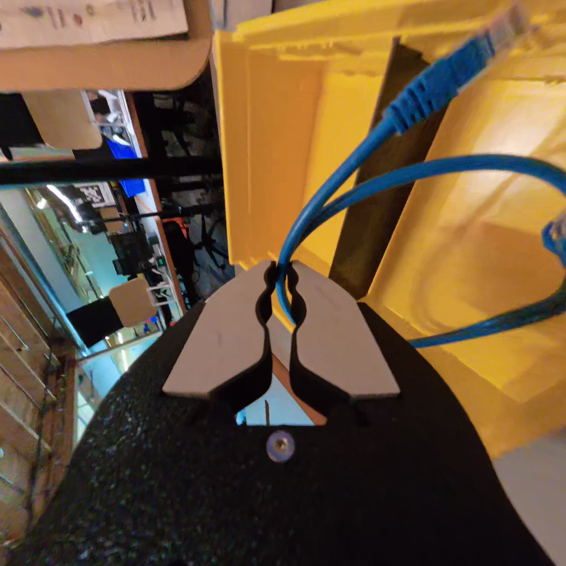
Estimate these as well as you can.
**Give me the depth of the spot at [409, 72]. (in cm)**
About 12.4 centimetres

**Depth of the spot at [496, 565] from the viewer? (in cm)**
About 3.6 centimetres

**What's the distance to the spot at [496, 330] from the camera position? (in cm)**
About 15.1 centimetres

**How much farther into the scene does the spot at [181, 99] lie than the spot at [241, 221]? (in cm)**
About 163.6 centimetres

